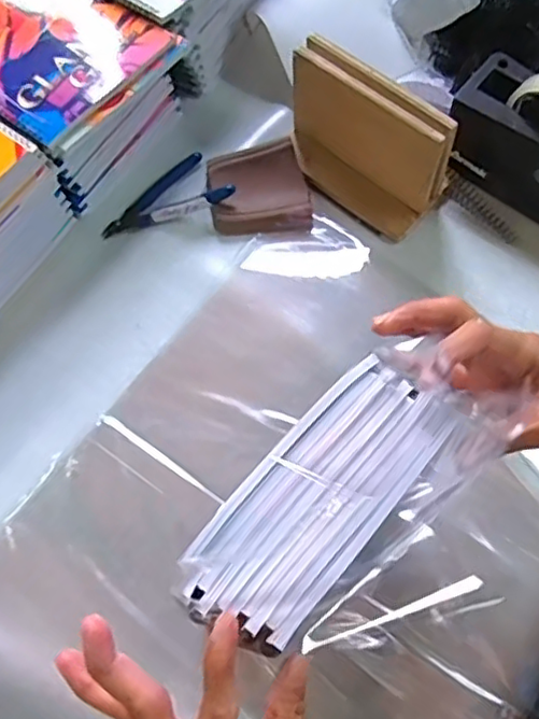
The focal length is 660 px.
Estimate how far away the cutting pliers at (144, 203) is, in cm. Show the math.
Edges: (102, 237), (235, 188)
True span parallel to the image plane: about 13.2 cm
Apparent span = sqrt((235 - 102)^2 + (237 - 188)^2) = 142 px
Distance from the camera = focal length * true span / apparent span = 660 * 13.2 / 142 = 61.4 cm
